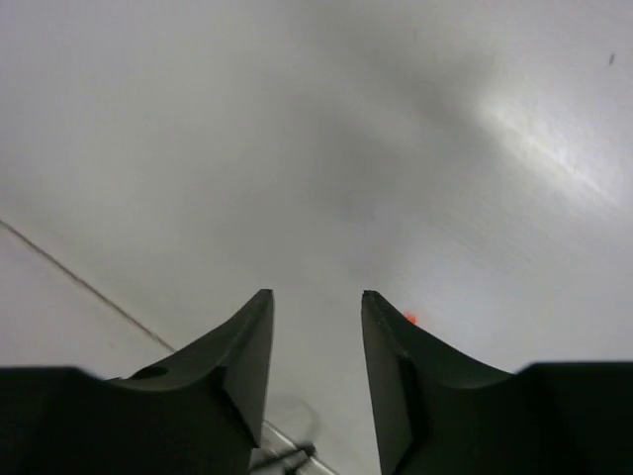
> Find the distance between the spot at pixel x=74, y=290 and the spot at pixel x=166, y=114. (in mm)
219mm.
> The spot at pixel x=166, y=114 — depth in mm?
298mm.
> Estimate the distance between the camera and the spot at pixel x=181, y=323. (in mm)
370mm.
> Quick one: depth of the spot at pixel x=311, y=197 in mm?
288mm.
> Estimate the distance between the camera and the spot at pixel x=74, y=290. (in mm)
392mm.
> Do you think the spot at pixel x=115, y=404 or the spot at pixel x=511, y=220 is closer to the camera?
The spot at pixel x=115, y=404.
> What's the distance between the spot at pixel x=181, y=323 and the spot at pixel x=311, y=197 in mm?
187mm.
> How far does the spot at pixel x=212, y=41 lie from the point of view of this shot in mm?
268mm.
